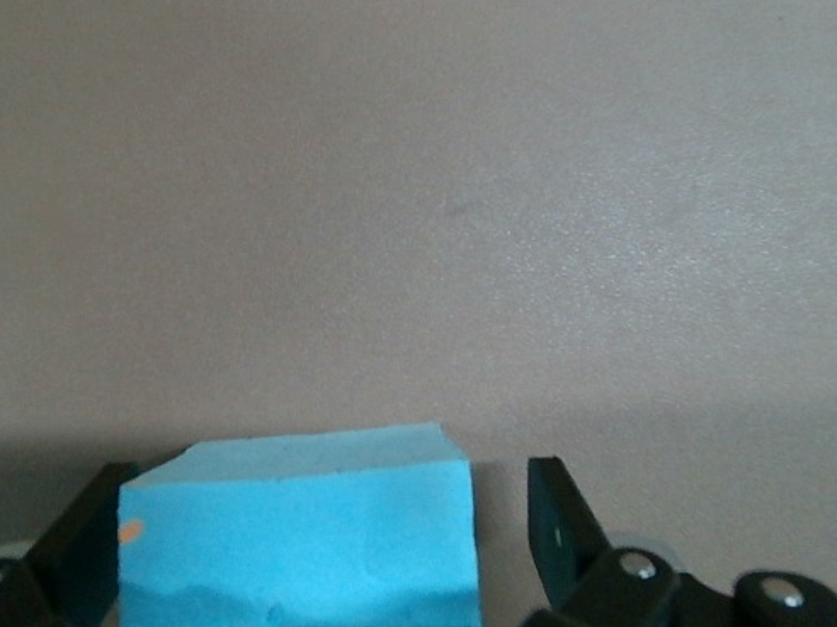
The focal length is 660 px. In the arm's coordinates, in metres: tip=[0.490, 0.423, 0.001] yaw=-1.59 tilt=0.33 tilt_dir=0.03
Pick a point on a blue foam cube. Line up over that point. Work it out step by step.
Blue foam cube: at (300, 530)
Going straight down, the gripper lands at: (336, 468)
Gap right in the image ≈ -0.003 m
Gap up in the image ≈ -0.004 m
Image right, in the arm's axes = (cos(yaw), sin(yaw)) = (cos(-1.59), sin(-1.59)) = (-0.019, -1.000)
Image up, in the arm's axes = (-sin(yaw), cos(yaw)) = (1.000, -0.019)
Move = gap right × image right + gap up × image up = -0.003 × (-0.019, -1.000) + (-0.004) × (1.000, -0.019) = (-0.004, 0.003) m
Target = tip + move = (0.490, 0.423) + (-0.004, 0.003) = (0.486, 0.426) m
Distance to move = √((-0.004)² + 0.003²) = 0.005 m
Lined up before moving (within 0.02 m)? 0.005 < 0.02, so yes
